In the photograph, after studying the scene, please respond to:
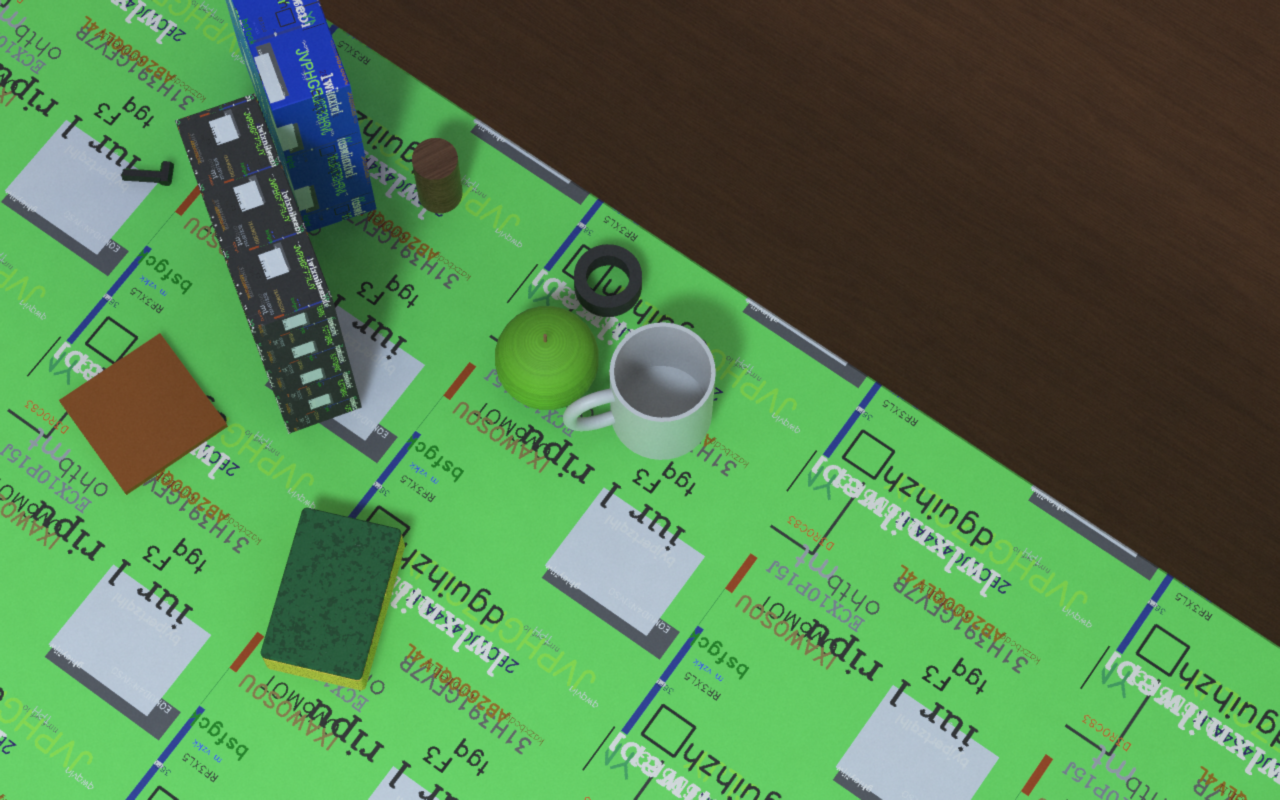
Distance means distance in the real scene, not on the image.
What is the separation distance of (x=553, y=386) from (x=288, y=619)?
24.6cm

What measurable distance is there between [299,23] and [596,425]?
0.353 meters

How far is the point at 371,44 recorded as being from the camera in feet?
9.940

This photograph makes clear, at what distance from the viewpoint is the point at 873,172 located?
9.777 ft

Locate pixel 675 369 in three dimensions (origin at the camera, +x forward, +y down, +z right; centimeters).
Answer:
(199.5, -2.2, 2.6)

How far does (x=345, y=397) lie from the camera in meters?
1.957

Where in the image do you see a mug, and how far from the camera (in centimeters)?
(654, 392), 198.9 centimeters

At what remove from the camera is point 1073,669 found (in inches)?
75.79

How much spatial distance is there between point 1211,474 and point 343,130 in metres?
1.280

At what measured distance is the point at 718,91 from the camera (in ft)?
9.883

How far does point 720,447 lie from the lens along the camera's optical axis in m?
1.979

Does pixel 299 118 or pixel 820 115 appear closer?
pixel 299 118

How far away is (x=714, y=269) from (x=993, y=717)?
1.102m

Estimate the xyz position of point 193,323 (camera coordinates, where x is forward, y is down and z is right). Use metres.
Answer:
(2.010, -0.056, -0.327)

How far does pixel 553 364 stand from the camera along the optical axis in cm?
193.0

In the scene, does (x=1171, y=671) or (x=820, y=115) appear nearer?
(x=1171, y=671)

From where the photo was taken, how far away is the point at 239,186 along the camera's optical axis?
5.965 ft

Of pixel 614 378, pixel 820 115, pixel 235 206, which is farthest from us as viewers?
pixel 820 115
